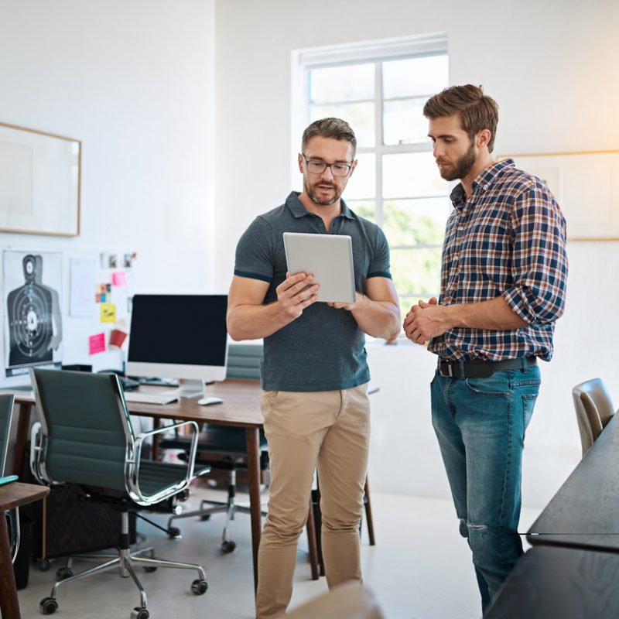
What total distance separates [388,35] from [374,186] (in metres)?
0.90

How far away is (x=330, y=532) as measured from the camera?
2291 mm

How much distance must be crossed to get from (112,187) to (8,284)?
906 millimetres

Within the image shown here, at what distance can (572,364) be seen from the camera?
13.5 feet

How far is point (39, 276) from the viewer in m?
3.46

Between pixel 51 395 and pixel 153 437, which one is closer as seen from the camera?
pixel 51 395

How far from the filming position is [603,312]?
159 inches

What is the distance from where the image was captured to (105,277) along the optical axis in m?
3.90

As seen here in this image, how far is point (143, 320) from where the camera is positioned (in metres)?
3.51

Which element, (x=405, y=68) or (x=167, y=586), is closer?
(x=167, y=586)

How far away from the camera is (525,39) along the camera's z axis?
4137 mm

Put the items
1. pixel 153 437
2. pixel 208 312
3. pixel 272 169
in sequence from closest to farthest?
pixel 208 312, pixel 153 437, pixel 272 169

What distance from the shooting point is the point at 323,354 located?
2193 mm

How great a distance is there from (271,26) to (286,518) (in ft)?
11.7

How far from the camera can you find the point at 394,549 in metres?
3.48

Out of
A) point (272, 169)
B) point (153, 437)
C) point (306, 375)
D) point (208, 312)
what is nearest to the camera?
point (306, 375)

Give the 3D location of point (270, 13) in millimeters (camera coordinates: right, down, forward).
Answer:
(-250, -1893, 4766)

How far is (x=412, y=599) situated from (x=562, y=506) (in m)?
1.82

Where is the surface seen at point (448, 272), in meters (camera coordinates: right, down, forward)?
(0.38, -0.10, 2.04)

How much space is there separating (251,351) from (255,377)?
15cm

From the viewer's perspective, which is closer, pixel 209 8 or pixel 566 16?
pixel 566 16

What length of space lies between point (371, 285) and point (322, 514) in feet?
2.38

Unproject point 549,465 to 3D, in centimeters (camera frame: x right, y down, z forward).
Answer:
(133, 86, 413)
